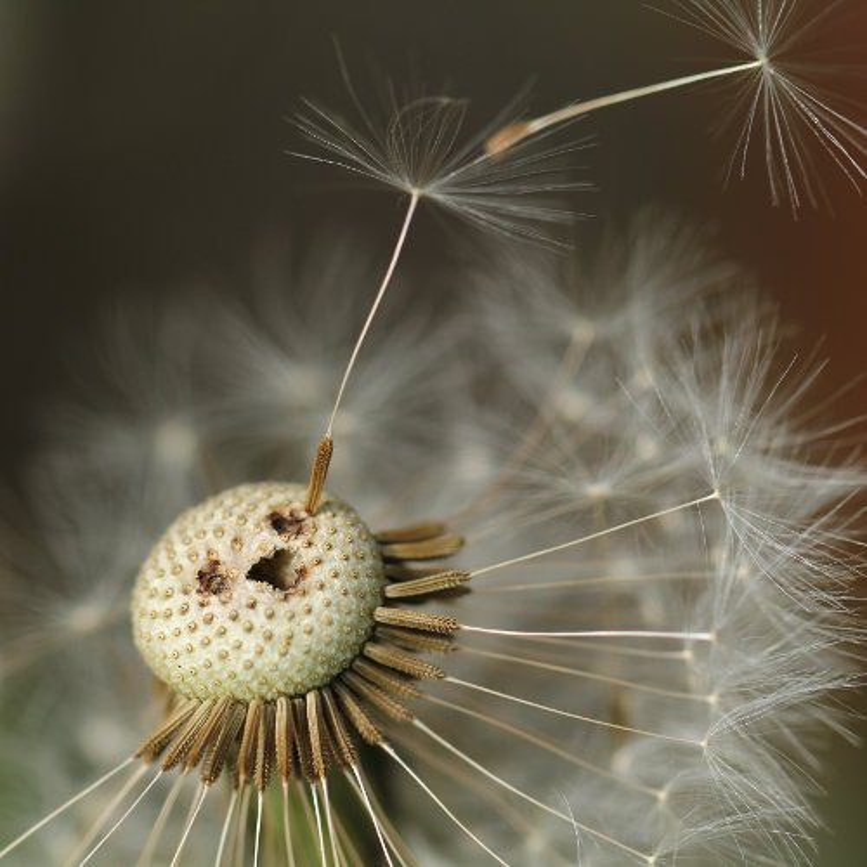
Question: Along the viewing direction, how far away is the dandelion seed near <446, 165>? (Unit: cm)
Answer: 7.0

